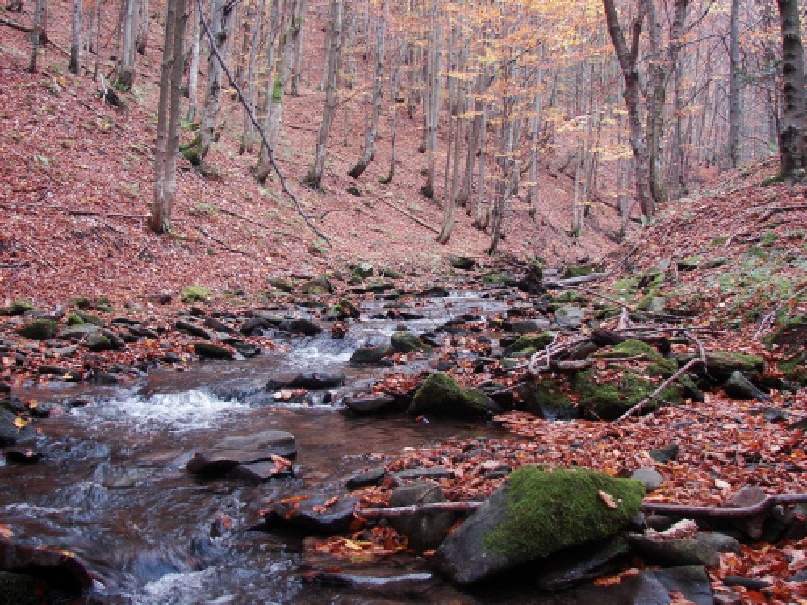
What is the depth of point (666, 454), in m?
4.562
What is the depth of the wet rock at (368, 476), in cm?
463.3
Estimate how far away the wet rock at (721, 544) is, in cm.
316.6
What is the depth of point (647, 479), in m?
4.031
